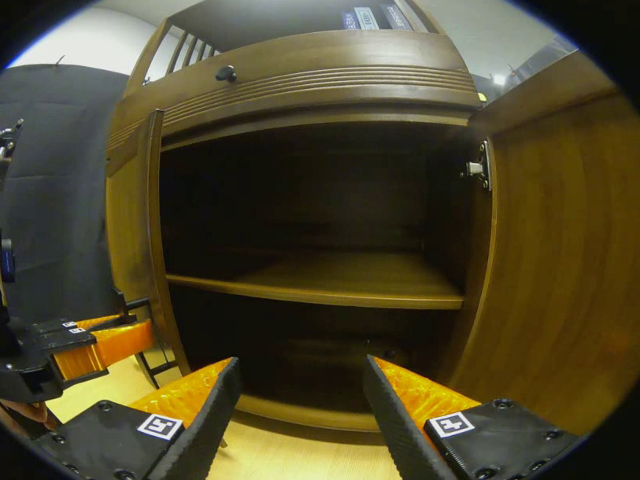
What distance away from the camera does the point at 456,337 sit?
24.7 centimetres

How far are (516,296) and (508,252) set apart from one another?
1.63 inches

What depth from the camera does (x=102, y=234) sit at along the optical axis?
0.69 meters

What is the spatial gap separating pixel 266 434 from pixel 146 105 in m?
0.75

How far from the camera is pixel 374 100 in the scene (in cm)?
21.9

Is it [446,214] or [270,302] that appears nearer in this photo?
[446,214]

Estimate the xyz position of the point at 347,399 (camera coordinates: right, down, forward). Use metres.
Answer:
(0.061, 0.353, 0.401)

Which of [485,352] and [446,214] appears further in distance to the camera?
[446,214]

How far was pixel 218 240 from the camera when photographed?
64.5 centimetres

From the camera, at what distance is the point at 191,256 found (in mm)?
485

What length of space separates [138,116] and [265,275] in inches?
14.48

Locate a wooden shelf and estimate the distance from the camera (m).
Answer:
(339,282), 0.326 m

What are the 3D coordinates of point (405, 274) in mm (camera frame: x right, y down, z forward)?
(126, 55, 353)

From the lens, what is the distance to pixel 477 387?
0.553ft

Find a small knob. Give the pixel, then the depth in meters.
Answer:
(225, 73), 0.230 meters

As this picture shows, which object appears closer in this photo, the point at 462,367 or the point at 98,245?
the point at 462,367

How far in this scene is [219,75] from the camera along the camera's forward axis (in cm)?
23.1

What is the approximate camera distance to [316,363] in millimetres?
532

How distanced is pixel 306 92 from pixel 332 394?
569mm
